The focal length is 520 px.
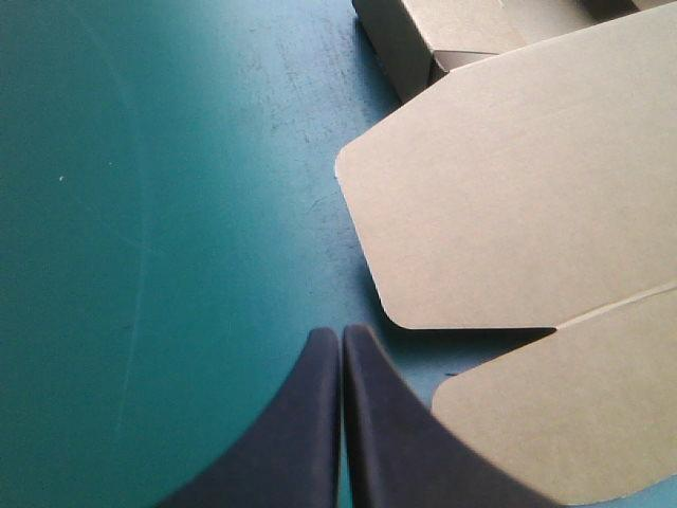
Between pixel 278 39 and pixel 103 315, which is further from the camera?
pixel 278 39

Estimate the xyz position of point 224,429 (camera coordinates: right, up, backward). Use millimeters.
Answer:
(-74, -136, -354)

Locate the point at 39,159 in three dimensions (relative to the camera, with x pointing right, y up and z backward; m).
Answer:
(-0.267, 0.062, -0.479)

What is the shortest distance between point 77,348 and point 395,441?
38.0cm

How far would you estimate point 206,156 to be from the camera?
464 millimetres

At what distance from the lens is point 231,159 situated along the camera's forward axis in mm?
460

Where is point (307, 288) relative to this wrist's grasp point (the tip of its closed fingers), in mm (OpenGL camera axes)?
(-22, -14, -276)

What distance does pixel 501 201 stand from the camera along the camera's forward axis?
317 mm

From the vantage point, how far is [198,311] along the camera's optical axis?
1.297 feet

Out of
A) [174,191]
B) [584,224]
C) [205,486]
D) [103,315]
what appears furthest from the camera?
[174,191]

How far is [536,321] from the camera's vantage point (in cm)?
29.6

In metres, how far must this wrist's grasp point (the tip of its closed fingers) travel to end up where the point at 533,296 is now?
0.211

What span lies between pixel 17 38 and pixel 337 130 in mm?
370

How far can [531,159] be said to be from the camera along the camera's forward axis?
12.60 inches

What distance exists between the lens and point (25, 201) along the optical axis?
0.458 meters

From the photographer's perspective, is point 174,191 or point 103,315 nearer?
point 103,315

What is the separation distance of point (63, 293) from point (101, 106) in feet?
0.624

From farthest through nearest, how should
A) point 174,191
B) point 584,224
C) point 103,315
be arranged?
point 174,191 → point 103,315 → point 584,224

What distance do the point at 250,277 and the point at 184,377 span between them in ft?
0.279

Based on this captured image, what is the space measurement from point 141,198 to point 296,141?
142mm

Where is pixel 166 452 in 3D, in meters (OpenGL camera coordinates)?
(-0.111, -0.149, -0.351)

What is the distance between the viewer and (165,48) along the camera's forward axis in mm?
533

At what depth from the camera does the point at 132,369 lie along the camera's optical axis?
37.9cm

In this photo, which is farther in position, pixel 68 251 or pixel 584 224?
pixel 68 251

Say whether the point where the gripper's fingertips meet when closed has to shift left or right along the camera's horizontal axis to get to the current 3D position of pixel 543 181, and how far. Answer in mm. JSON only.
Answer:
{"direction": "right", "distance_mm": 123}

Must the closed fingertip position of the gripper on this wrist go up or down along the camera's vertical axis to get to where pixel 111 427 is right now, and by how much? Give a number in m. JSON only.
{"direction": "down", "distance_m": 0.105}

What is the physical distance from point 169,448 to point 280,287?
5.17 inches
